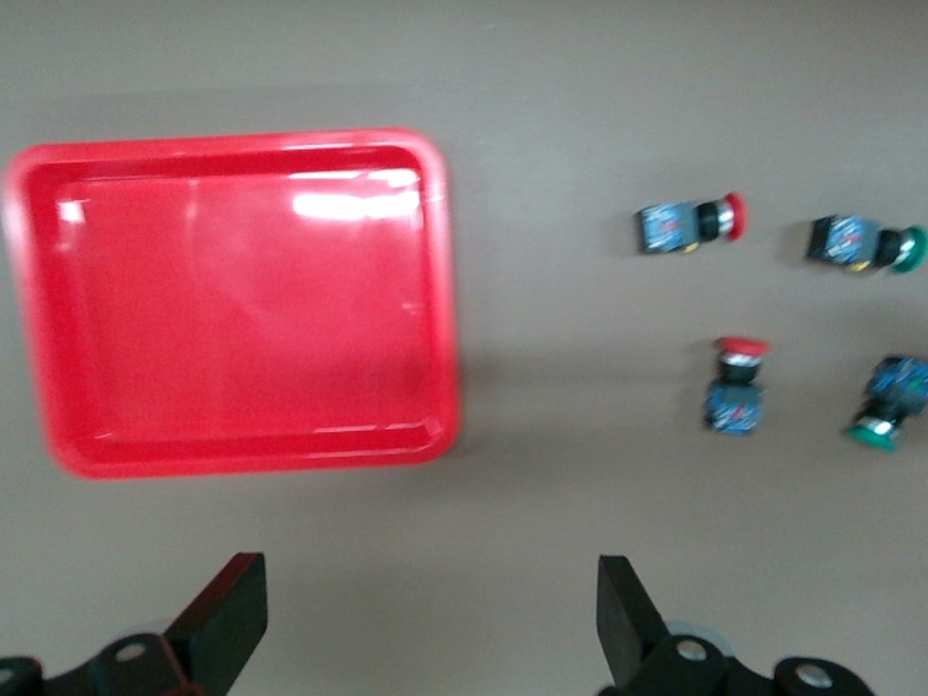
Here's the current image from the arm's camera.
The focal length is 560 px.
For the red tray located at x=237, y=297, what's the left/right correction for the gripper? left by 0.182 meters
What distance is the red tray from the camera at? 0.464 meters
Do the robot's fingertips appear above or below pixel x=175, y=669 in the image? above
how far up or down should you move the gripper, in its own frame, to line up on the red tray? up by 0.082 meters
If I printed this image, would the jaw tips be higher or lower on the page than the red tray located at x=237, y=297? lower
